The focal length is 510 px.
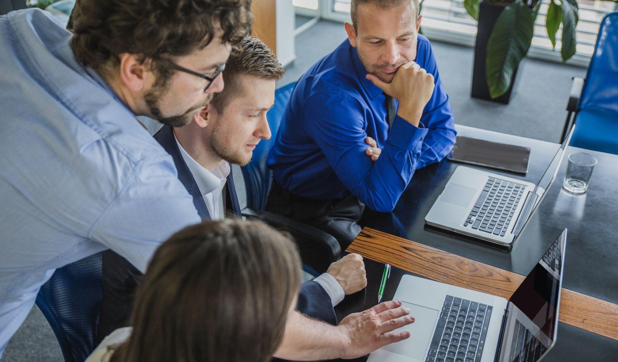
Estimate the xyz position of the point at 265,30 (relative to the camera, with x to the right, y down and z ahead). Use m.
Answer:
(-0.34, -1.18, 4.00)

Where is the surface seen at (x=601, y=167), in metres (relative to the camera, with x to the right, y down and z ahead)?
(1.02, -0.05, 1.78)

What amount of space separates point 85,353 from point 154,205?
0.57 m

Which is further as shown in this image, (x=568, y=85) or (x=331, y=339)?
(x=568, y=85)

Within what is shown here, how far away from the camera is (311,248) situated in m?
1.73

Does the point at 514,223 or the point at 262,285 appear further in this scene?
the point at 514,223

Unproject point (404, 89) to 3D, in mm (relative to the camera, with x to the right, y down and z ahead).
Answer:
(326, -314, 1746)

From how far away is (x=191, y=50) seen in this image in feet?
3.26

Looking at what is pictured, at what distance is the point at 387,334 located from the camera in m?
1.14

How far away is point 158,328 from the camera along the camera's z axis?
0.65m

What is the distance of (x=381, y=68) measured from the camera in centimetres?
180

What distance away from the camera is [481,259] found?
1.39 m

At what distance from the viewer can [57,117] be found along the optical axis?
902 mm

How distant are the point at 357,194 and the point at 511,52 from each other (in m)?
2.01

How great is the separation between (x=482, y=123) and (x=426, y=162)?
2.10m

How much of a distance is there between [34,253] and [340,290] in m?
0.68

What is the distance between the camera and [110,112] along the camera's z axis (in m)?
0.95

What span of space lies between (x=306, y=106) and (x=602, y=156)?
1089 millimetres

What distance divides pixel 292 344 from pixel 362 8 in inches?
46.7

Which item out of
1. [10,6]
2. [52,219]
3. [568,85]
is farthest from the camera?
[568,85]

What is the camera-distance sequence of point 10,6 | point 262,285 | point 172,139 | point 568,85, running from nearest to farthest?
point 262,285 → point 172,139 → point 10,6 → point 568,85

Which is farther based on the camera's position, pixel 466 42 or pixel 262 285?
pixel 466 42

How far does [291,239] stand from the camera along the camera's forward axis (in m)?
0.93
